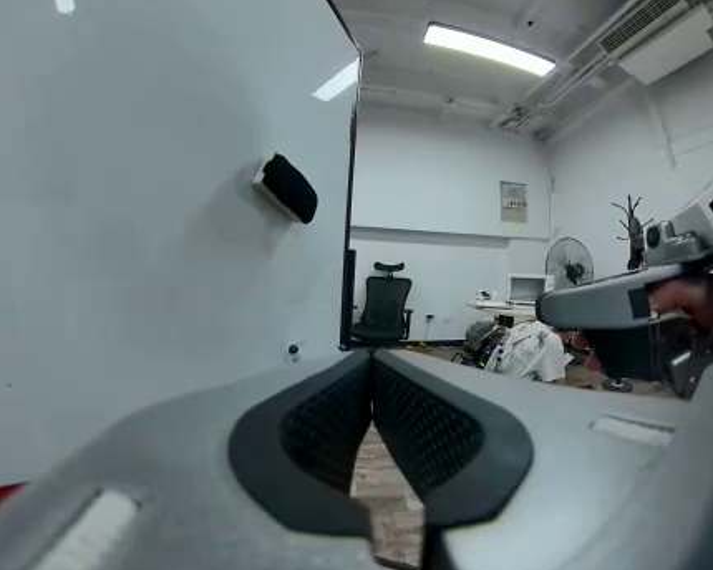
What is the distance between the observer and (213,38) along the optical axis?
0.170 metres

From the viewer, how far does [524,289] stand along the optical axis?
7.024 ft

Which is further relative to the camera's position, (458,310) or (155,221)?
(458,310)

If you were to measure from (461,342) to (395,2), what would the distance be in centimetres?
398.9

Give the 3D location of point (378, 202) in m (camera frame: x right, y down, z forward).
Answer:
(0.275, -1.009, 2.953)

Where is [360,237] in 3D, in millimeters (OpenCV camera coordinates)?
(49, -575, 3018)

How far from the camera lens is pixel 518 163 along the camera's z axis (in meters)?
2.968

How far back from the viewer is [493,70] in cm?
203.9

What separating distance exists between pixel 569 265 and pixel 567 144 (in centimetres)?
180.0

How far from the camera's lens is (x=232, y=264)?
278 millimetres

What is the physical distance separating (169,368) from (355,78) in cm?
69.2

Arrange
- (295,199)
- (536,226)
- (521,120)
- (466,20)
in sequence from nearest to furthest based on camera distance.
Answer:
(295,199)
(466,20)
(521,120)
(536,226)

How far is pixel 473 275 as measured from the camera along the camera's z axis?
3139 millimetres

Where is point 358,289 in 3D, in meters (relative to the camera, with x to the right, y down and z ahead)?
(0.029, 0.054, 3.098)

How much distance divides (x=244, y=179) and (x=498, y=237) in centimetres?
354.6

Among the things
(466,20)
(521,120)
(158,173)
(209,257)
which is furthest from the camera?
(521,120)

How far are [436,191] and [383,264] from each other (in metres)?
1.184

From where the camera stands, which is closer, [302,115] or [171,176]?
[171,176]

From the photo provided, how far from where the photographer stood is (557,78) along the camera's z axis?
182.8cm

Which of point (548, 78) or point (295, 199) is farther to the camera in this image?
point (548, 78)

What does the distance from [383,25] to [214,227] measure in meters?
2.853

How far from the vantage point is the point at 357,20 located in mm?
1587

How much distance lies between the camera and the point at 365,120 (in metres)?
2.811
